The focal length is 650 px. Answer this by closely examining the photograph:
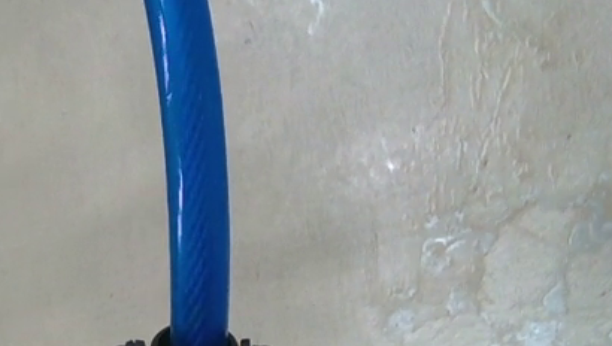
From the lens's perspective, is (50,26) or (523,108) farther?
(50,26)

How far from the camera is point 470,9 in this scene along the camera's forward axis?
22.0 centimetres

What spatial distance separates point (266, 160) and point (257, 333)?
0.249 feet

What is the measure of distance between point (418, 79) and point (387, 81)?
0.037 ft

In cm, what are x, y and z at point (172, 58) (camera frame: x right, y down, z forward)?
(-2.4, -2.0, 11.7)

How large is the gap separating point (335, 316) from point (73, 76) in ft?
0.56

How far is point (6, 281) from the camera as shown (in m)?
0.36

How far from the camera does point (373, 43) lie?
23.6 centimetres

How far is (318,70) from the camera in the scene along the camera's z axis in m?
0.25

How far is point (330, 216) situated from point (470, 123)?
2.44 inches

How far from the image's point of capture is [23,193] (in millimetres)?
345

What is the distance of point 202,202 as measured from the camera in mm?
123

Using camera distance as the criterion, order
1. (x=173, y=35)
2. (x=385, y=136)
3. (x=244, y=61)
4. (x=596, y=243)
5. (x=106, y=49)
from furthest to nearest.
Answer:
(x=106, y=49), (x=244, y=61), (x=385, y=136), (x=596, y=243), (x=173, y=35)

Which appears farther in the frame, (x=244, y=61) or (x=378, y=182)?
(x=244, y=61)

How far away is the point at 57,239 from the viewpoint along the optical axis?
33.5 cm

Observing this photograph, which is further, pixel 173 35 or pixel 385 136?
pixel 385 136

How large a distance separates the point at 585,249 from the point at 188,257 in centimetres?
13.8

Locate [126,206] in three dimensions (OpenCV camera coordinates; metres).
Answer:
(-0.087, 0.016, 0.306)

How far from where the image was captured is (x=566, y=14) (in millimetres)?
207

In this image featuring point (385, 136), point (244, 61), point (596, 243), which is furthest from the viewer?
point (244, 61)

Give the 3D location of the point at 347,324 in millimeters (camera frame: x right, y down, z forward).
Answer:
(16, 60, 255)

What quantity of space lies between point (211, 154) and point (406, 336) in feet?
0.49

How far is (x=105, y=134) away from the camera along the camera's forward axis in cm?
30.7
